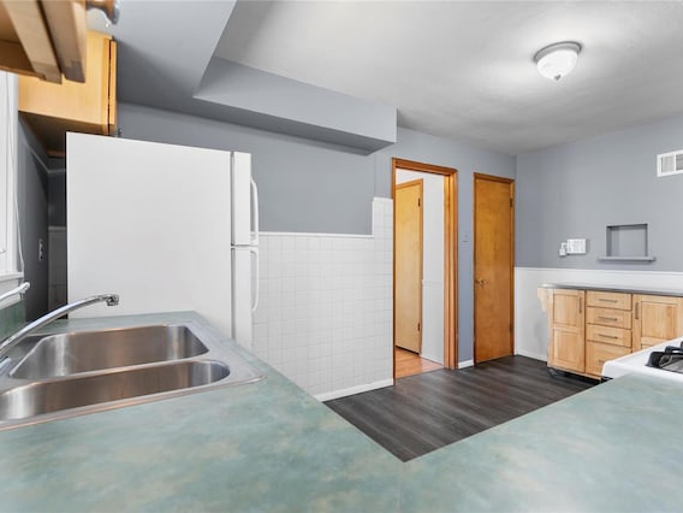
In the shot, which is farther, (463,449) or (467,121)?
(467,121)

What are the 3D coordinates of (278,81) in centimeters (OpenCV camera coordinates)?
(-43, -120, 255)

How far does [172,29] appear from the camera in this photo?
1666 millimetres

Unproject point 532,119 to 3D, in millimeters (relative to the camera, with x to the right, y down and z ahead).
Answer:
(1722, -1230, 3272)

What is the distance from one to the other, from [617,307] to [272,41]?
11.2 feet

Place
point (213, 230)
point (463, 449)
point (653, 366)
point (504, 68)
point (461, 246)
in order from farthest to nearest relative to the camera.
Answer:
1. point (461, 246)
2. point (504, 68)
3. point (213, 230)
4. point (653, 366)
5. point (463, 449)

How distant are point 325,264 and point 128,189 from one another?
1.59m

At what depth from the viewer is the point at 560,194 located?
399 cm

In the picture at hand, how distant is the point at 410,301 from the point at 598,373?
199 centimetres

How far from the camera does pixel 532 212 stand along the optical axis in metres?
4.27

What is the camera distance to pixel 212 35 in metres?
1.71

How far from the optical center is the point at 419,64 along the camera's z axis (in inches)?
93.7

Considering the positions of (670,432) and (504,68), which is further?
(504,68)

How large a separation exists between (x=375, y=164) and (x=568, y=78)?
156cm

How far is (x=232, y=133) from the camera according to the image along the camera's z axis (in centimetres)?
272

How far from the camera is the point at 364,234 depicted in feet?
10.7

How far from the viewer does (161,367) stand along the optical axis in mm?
1075

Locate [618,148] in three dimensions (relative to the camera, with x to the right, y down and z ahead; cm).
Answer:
(272, -106, 353)

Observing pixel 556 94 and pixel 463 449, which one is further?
pixel 556 94

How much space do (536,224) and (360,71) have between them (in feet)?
9.53

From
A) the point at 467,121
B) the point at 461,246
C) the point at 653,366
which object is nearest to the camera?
the point at 653,366

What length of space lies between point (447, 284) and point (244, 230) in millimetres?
2510

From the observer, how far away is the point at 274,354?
284cm
